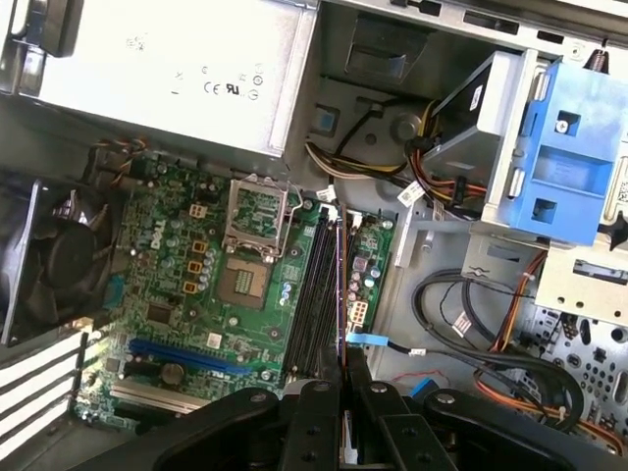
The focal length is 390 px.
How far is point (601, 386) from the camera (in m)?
0.268
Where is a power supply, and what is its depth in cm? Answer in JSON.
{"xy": [167, 69], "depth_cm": 19.6}
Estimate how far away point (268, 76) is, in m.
0.195
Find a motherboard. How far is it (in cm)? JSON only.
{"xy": [167, 295], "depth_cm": 34.4}
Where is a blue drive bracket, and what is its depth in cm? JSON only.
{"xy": [568, 167], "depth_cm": 19.0}
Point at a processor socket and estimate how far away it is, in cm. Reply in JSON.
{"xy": [245, 285], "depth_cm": 34.2}
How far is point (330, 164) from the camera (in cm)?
33.5
